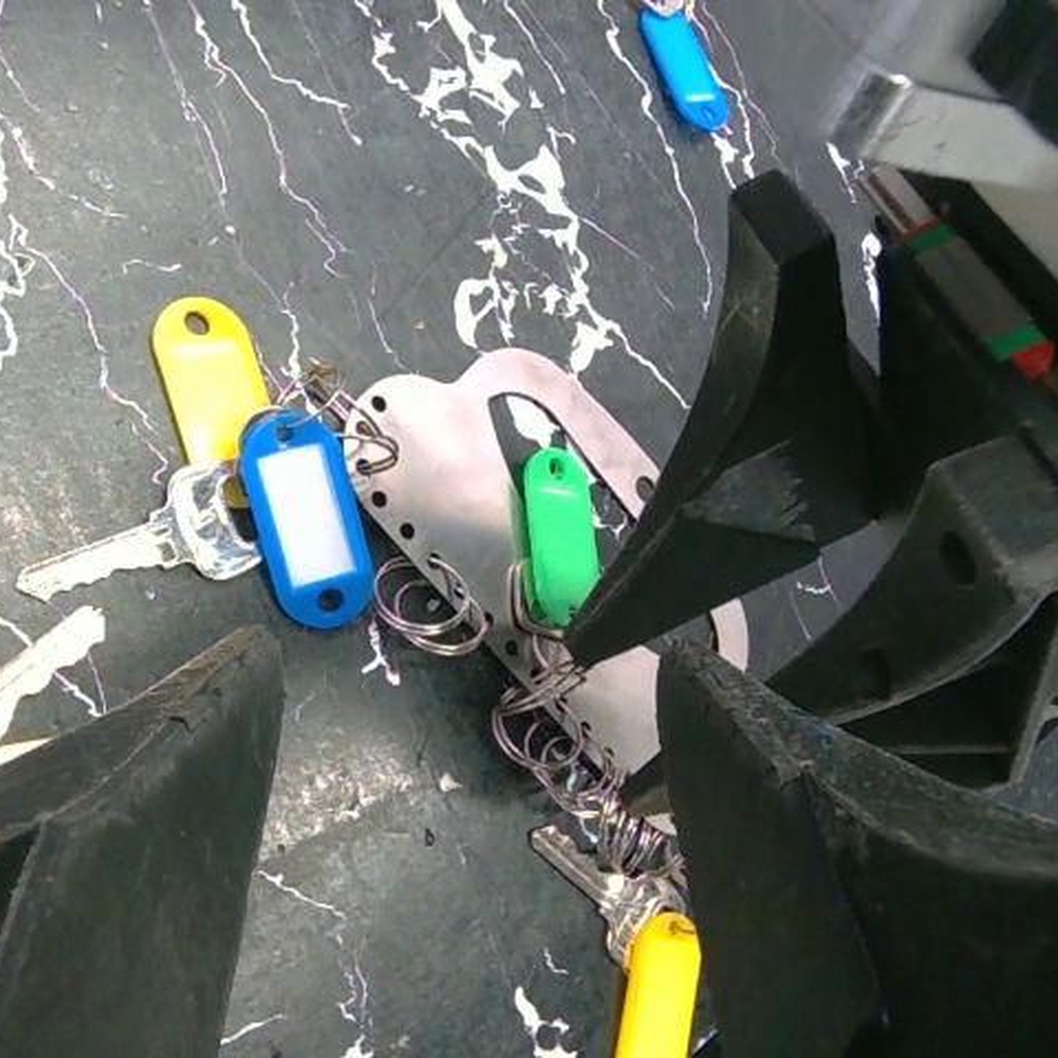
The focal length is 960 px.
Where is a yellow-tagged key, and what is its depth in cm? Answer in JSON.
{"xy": [203, 340], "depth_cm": 21.3}
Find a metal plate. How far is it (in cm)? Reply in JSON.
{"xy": [437, 501], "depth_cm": 23.8}
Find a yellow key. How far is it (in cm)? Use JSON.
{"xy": [664, 957], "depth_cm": 24.8}
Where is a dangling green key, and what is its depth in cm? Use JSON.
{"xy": [558, 512], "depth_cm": 25.2}
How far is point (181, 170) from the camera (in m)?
0.220
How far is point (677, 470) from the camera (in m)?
0.197
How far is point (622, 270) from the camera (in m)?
0.293
